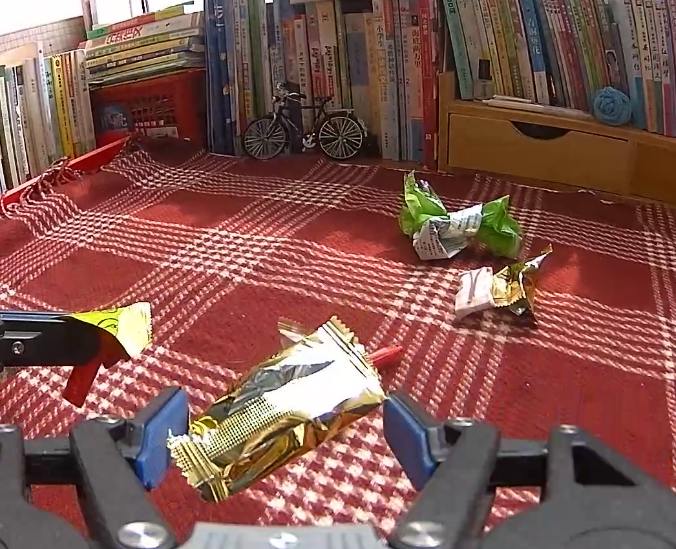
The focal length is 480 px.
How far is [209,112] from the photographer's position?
0.69m

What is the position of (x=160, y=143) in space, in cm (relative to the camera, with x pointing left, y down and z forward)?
(25.9, -19.6, 66.1)

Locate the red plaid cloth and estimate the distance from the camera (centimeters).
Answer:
(614, 387), 25.4 centimeters

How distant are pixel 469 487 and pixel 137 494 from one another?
2.06 inches

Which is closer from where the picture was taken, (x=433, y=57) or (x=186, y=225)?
(x=186, y=225)

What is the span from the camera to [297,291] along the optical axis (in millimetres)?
354

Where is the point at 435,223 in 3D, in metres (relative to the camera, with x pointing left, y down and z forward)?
(-0.077, -0.040, 0.374)

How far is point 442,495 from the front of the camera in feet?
0.22

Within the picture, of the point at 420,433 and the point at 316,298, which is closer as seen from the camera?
the point at 420,433

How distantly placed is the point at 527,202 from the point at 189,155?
1.554ft

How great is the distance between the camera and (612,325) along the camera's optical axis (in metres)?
0.30

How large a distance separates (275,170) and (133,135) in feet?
0.85

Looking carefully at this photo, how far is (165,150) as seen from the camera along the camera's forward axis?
66.2 cm

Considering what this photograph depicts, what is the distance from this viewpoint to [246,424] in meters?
0.12

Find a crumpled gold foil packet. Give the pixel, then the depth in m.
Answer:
(284,419), 0.126 m

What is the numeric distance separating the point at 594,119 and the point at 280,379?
54.1 cm

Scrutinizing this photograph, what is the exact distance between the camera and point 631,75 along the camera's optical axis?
1.554 ft

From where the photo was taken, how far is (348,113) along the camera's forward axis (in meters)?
0.65

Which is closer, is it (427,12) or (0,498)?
(0,498)
